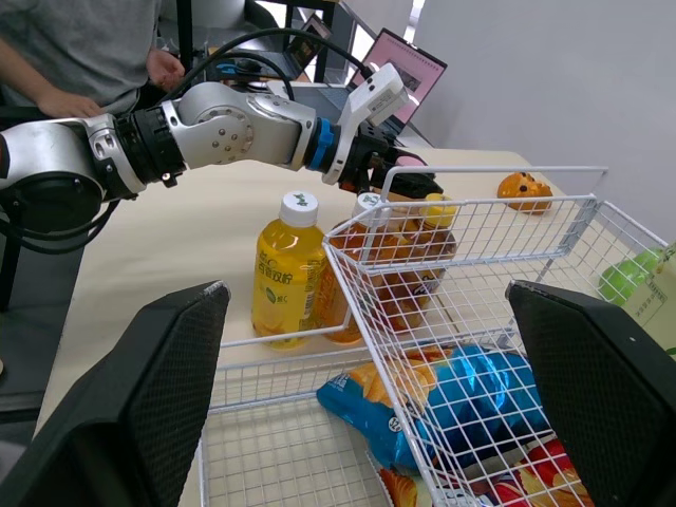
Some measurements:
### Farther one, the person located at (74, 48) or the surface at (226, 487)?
the person located at (74, 48)

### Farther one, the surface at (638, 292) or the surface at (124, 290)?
the surface at (124, 290)

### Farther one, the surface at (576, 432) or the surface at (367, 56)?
the surface at (367, 56)

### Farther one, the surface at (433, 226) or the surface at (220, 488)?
the surface at (433, 226)

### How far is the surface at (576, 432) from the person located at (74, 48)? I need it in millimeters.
1174mm

